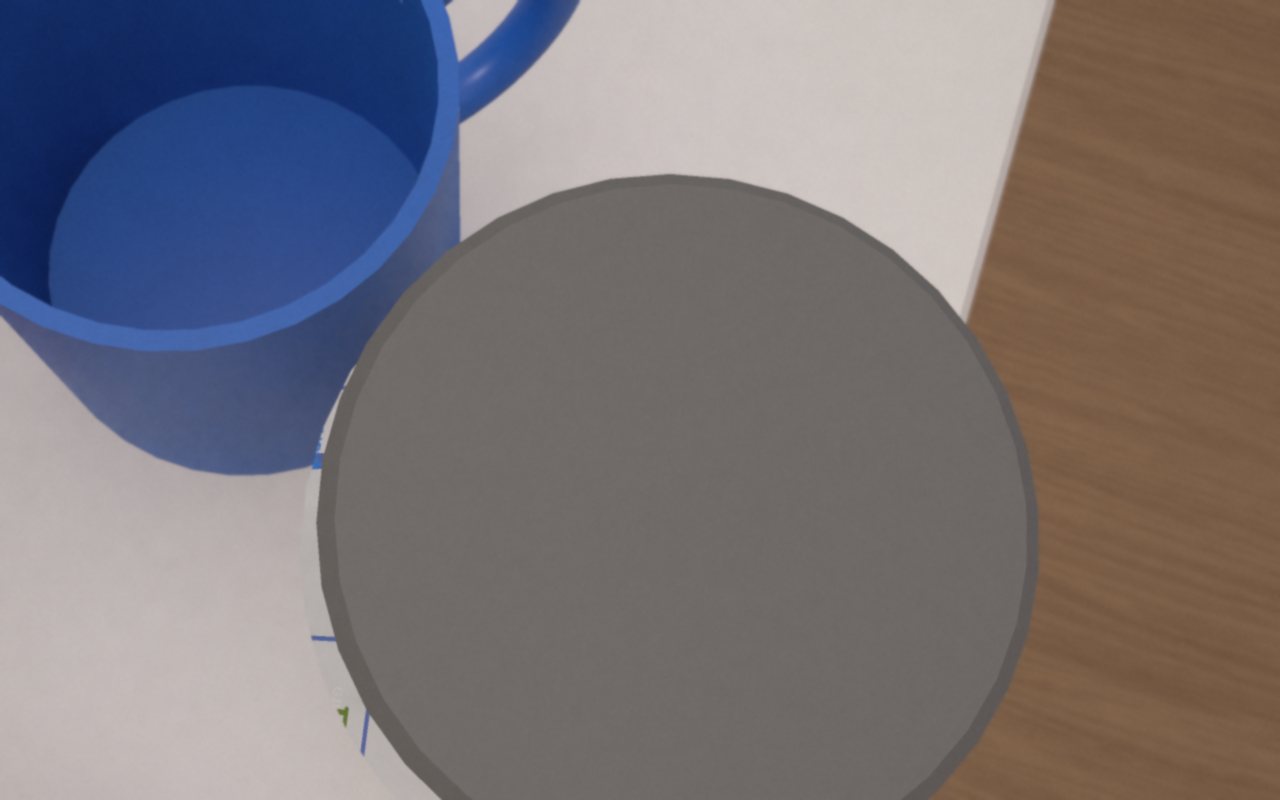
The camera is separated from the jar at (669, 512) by 172 mm.
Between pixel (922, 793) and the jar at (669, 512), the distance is 39 mm.
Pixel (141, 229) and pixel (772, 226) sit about 175 mm from each other.
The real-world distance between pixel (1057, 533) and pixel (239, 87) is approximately 862 mm.
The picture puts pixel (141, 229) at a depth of 316 mm.
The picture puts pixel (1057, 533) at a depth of 1097 mm.
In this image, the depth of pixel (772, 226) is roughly 181 mm.
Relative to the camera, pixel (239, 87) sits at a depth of 325 mm.
